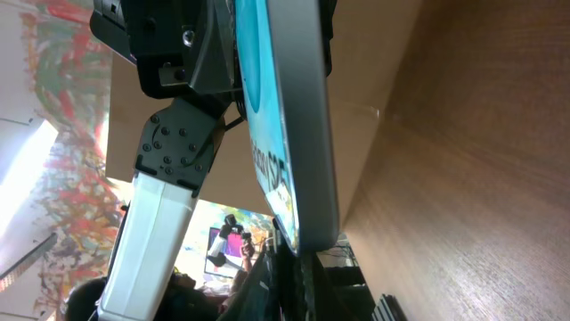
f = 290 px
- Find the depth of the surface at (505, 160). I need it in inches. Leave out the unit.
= 15.7
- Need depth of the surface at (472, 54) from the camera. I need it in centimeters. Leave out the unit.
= 50.9
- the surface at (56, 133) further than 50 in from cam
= Yes.
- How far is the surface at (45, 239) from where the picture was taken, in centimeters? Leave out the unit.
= 244.5
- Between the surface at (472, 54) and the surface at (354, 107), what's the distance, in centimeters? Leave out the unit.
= 33.6
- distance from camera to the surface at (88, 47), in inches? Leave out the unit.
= 80.4
